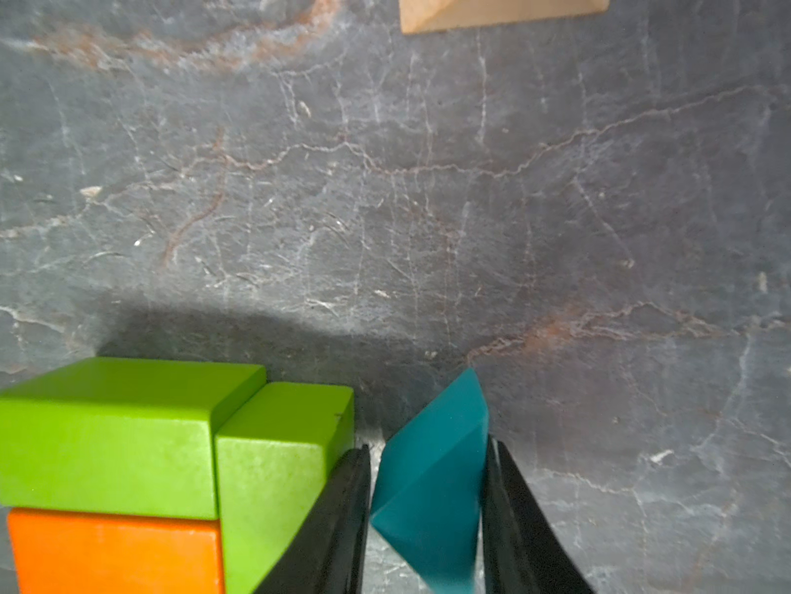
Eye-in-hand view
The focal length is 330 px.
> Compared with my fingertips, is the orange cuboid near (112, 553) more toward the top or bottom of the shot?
Bottom
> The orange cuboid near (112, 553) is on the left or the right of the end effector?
Left
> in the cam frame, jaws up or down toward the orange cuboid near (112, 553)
Down
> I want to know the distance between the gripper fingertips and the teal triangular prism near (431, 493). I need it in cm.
Around 0.8 centimeters
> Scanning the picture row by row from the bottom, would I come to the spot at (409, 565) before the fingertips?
Yes
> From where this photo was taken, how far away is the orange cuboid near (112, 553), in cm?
Around 9.3 centimeters
